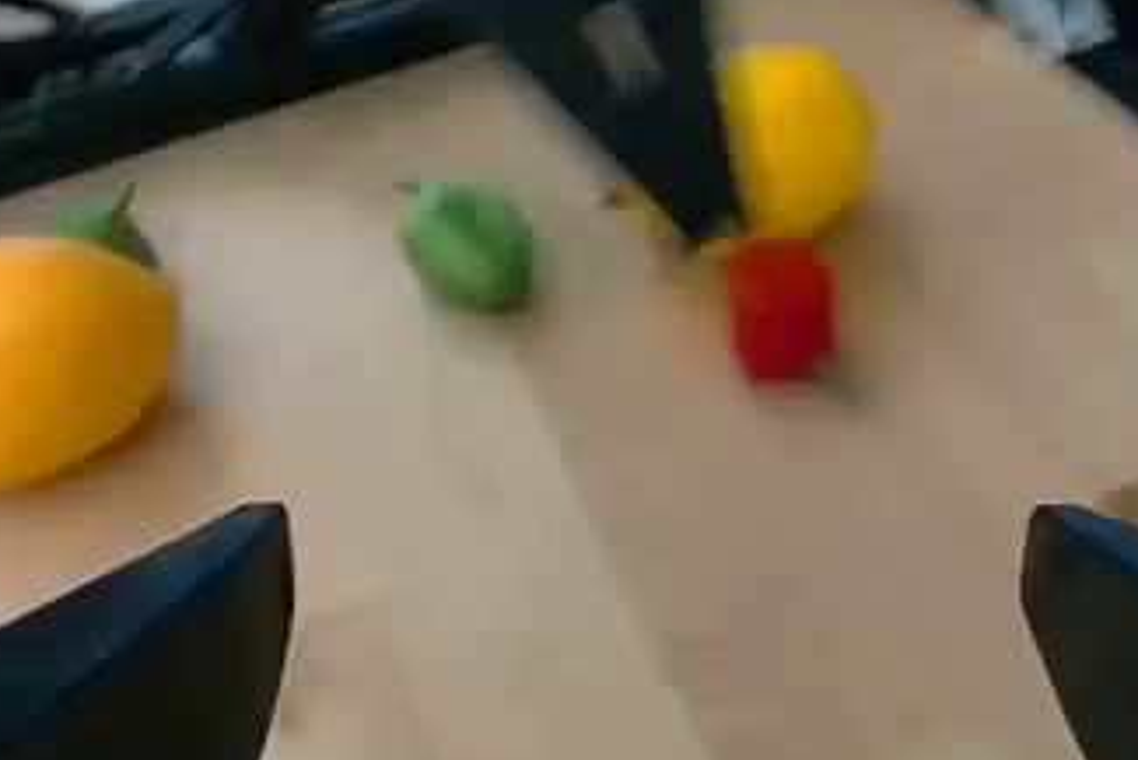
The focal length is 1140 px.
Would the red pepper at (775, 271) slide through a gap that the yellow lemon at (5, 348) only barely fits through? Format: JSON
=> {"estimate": "yes"}
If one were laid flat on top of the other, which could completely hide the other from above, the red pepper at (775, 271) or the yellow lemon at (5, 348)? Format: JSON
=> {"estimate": "the yellow lemon"}
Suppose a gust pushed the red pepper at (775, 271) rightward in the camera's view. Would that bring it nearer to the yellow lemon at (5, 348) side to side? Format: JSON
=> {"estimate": "no"}
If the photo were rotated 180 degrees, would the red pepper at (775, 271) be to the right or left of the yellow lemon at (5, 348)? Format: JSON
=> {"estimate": "left"}
